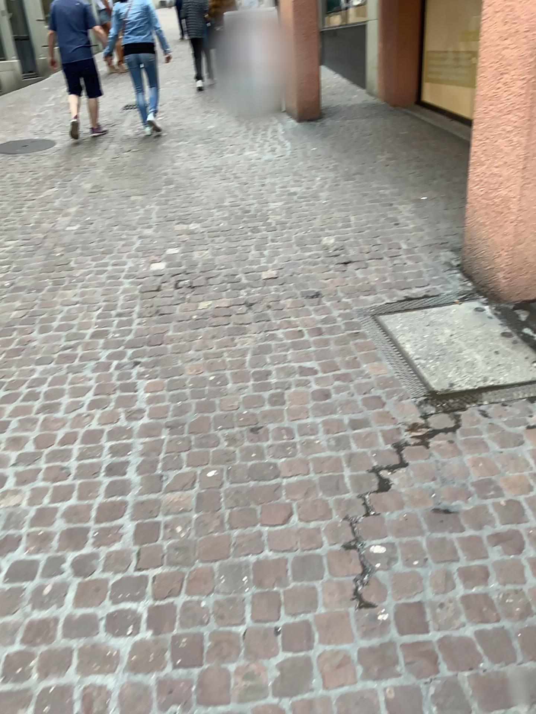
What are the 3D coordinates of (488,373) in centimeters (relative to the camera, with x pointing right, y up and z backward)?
(95, -11, -255)

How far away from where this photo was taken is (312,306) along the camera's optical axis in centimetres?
319

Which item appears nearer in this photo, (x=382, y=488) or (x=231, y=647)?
(x=231, y=647)

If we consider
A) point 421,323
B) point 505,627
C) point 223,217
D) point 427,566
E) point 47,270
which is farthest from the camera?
point 223,217

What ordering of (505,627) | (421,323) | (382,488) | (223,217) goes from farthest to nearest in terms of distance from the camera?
(223,217) → (421,323) → (382,488) → (505,627)

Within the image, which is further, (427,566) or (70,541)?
(70,541)

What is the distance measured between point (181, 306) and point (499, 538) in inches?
82.3

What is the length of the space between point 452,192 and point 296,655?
12.8 feet

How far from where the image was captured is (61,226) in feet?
15.2

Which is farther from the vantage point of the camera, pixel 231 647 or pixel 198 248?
pixel 198 248

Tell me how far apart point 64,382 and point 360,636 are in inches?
69.8

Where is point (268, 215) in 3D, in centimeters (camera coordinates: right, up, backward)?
(1, 102, -448)

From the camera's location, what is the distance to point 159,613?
5.47ft

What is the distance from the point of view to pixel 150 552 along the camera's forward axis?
6.08 ft

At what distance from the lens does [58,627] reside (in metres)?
1.65

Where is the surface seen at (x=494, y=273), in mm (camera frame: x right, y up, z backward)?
(1190, 397, -3104)

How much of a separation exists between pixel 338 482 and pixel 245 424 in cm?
50

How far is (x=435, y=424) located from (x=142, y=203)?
347 cm

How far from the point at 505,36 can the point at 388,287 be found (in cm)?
132

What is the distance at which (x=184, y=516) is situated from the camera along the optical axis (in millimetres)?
1976

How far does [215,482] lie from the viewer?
2111 mm

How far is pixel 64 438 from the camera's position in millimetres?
2379

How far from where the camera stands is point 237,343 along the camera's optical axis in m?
2.92
